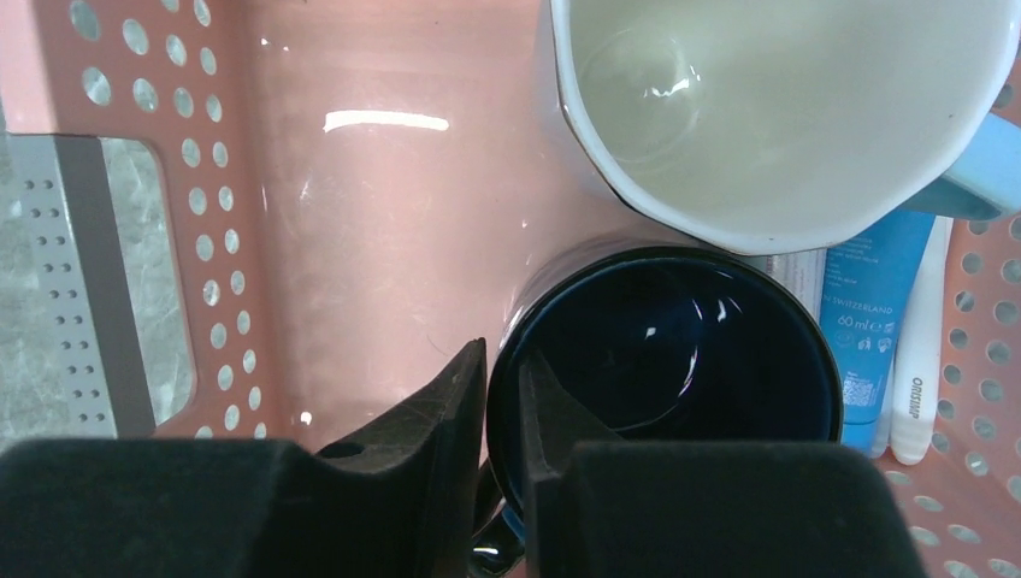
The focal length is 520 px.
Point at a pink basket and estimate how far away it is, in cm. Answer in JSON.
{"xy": [346, 108], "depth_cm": 19.2}
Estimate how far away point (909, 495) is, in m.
0.200
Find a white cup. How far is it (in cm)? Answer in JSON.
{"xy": [845, 119], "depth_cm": 11.5}
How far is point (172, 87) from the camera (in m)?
0.151
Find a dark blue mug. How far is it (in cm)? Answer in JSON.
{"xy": [674, 337], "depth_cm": 19.5}
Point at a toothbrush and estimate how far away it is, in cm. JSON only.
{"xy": [916, 361], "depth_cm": 20.1}
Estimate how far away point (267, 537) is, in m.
0.032
